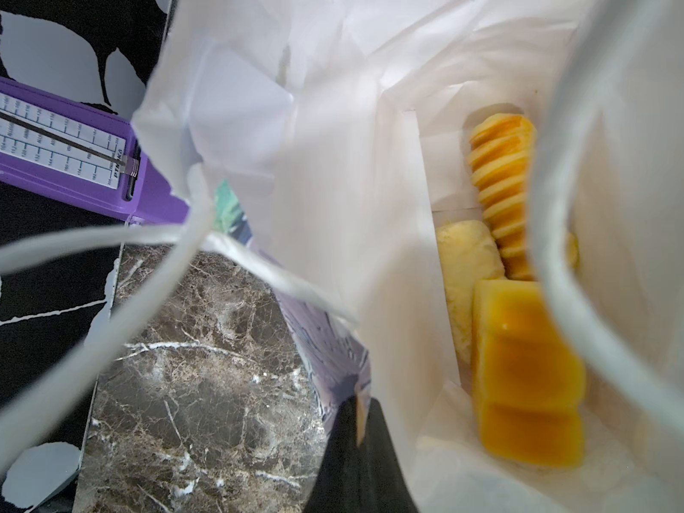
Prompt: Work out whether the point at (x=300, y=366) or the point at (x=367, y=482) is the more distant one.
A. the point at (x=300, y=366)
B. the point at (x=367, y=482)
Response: A. the point at (x=300, y=366)

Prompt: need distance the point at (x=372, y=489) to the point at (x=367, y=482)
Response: 2 millimeters

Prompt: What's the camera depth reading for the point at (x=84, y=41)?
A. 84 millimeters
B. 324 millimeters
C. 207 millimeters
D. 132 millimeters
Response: B. 324 millimeters

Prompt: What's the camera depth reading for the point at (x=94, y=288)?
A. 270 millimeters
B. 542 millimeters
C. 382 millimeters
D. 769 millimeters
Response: C. 382 millimeters

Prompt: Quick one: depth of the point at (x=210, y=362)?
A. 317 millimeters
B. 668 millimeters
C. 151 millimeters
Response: A. 317 millimeters

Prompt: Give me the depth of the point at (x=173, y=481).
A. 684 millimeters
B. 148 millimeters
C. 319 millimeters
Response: C. 319 millimeters

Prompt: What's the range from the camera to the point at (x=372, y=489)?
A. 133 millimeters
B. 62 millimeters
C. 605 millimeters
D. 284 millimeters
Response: B. 62 millimeters

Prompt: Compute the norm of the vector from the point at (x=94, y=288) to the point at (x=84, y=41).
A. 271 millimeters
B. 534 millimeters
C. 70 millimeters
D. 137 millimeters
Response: A. 271 millimeters

